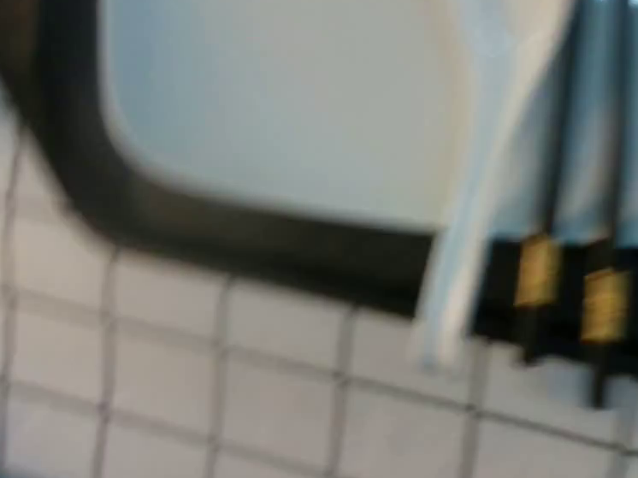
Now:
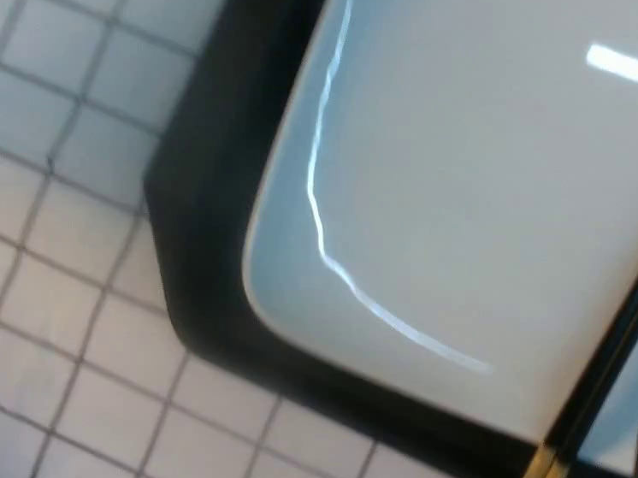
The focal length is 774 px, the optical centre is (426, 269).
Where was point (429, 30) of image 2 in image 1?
out of view
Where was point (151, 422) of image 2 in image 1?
[104, 348]
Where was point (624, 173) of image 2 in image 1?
out of view
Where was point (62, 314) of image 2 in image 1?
out of view
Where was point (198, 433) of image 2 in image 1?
[155, 349]
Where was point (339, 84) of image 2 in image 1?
out of view
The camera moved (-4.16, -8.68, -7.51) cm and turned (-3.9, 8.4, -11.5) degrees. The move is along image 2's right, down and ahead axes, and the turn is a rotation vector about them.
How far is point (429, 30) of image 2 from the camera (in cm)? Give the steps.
Match in image 1: out of view, so can't triangulate
Estimated depth ~ 30.4 cm
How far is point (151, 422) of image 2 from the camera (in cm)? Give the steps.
Match in image 1: (104, 348)
Lens distortion: small
Corrected for the turn = (104, 348) rotated by (3.9, -8.4, 11.5) degrees = (-42, 217)
Disparity in y = 217 - 422 = -205 px
Pixels from centre = 217 - 269 = -52 px
Depth = (focal length * move down - pixels from centre * move ahead) / disparity = (774 * (-8.68) - (-52) * (-7.51)) / (-205) = (-6718.32 - 390.52) / (-205) = -7108.84 / (-205) = 34.7 cm
